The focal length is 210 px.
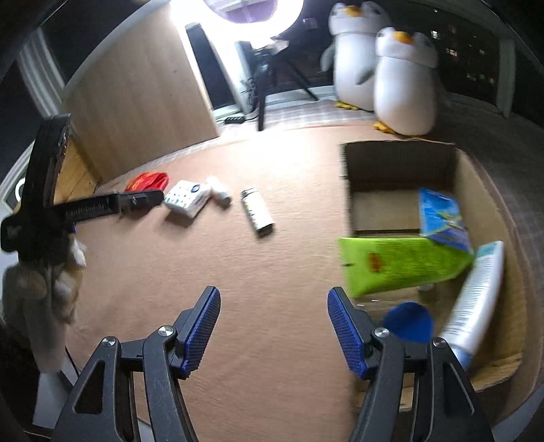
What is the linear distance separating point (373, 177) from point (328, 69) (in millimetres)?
340

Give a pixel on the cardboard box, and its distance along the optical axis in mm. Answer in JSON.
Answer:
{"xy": [401, 163], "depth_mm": 221}

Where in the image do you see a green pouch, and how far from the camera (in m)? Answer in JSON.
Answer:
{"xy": [401, 263], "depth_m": 0.138}

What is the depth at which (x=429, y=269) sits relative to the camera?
137mm

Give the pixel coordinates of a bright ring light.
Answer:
(253, 13)

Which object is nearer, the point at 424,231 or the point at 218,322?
the point at 424,231

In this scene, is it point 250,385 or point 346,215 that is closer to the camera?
point 250,385

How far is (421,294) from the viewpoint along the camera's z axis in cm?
16.3

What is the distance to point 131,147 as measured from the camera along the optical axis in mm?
503

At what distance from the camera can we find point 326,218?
0.827ft

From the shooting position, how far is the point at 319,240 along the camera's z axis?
23.9 centimetres

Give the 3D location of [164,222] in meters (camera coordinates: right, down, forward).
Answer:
(-0.195, -0.022, 0.342)

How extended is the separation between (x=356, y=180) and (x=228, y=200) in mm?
185

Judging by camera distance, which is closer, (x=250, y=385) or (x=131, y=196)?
(x=250, y=385)

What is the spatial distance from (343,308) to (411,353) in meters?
0.040

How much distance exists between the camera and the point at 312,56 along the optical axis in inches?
15.37

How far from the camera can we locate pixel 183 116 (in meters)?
0.436

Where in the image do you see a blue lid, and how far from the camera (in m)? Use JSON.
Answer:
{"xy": [408, 321], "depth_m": 0.139}

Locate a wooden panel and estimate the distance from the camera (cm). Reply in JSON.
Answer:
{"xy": [135, 85], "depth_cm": 36.1}

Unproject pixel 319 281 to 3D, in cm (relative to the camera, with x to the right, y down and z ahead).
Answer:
(4.9, 4.9, 21.2)

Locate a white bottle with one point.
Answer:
(476,299)

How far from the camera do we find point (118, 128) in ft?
1.485

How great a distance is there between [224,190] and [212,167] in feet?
0.371
